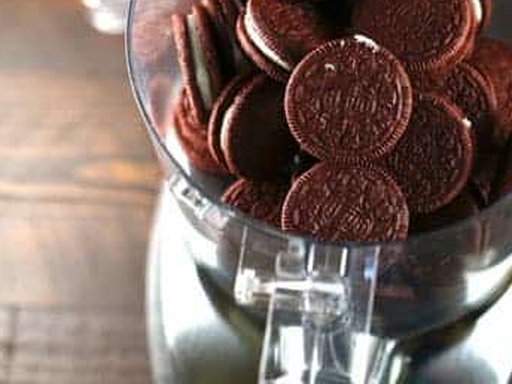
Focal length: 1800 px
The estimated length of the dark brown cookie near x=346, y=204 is 4.4 centimetres.
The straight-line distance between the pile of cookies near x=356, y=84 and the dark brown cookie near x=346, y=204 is 4.4 centimetres.
